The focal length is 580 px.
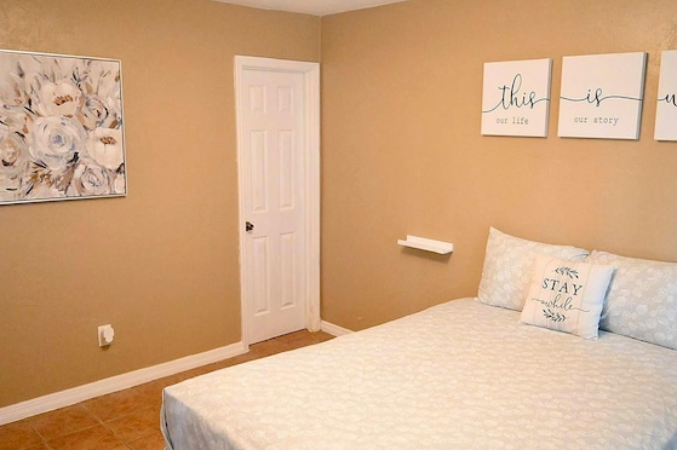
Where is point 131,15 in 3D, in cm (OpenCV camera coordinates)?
(-120, -122, 342)

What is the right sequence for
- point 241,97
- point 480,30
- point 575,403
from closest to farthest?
point 575,403 → point 480,30 → point 241,97

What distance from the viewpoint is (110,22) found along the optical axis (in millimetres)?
3349

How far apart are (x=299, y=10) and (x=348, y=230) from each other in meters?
1.59

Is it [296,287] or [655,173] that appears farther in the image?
[296,287]

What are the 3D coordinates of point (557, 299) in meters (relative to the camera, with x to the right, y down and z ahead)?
(1.06, 0.36, 2.80)

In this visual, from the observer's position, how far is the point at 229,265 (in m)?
4.08

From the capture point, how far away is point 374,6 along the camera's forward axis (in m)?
3.91

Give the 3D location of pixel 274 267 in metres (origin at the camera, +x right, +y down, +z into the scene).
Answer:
(-0.48, 0.32, 4.40)

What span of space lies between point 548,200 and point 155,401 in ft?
8.37

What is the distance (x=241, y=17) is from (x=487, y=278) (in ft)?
7.62

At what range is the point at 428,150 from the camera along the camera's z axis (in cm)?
372

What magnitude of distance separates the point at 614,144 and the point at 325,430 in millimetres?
2021

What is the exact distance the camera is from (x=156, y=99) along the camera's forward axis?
359 cm

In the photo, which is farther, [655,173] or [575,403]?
[655,173]

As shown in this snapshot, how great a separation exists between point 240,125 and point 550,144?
2012 millimetres

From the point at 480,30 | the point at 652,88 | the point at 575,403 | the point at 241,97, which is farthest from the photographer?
the point at 241,97

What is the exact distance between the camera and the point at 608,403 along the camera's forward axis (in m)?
2.10

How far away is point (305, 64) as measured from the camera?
426 cm

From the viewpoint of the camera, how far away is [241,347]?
13.8 ft

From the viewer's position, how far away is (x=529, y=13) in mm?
3134

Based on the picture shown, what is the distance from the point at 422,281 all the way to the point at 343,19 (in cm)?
192

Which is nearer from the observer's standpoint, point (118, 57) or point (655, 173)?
point (655, 173)
